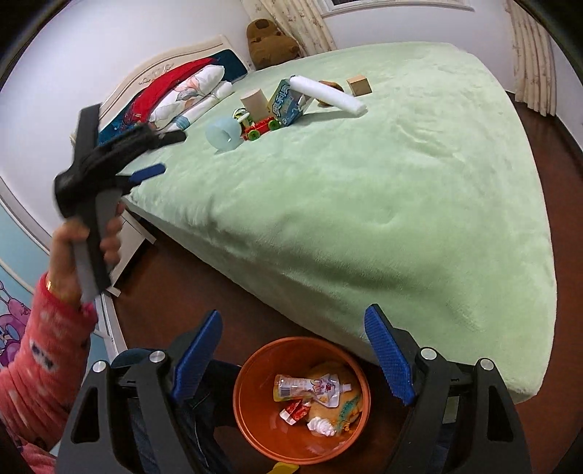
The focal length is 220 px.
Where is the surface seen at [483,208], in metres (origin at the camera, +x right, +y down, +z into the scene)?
(0.154, -0.036, 0.129)

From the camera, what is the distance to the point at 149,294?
1.132 meters

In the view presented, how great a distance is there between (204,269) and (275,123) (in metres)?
0.866

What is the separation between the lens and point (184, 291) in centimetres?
101.6

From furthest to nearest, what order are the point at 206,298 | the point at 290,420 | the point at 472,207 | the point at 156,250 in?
1. the point at 156,250
2. the point at 206,298
3. the point at 290,420
4. the point at 472,207

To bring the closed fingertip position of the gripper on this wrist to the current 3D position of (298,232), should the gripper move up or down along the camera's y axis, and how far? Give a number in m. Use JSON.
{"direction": "up", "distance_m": 0.054}

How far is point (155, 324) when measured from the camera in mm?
974

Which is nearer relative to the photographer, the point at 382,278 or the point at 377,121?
the point at 382,278

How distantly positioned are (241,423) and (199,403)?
3.28 inches

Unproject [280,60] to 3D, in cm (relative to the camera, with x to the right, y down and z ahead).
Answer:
(-13.5, -199.9, 168.2)

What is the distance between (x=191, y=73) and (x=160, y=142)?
1.407 meters

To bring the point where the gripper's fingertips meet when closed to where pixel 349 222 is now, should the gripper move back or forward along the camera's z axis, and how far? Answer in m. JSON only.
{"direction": "forward", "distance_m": 0.035}

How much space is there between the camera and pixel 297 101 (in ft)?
0.914

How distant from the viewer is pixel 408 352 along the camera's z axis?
74 mm

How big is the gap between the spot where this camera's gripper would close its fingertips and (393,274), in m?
0.074

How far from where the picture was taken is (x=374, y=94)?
0.298 meters

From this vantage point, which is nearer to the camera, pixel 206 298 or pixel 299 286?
pixel 299 286

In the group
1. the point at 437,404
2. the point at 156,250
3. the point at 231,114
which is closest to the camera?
the point at 437,404

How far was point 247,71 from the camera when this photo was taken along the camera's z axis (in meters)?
1.706

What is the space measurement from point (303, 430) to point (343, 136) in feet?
1.815

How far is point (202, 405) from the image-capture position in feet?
1.014

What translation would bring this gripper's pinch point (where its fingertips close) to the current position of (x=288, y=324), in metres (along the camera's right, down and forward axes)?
(-0.015, 0.195, 0.580)

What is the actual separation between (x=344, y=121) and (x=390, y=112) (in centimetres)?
6.5

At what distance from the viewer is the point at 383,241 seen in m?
0.149

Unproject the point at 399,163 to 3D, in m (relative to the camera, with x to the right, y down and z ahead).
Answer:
(0.097, -0.081, 0.175)

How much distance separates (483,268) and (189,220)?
0.372 metres
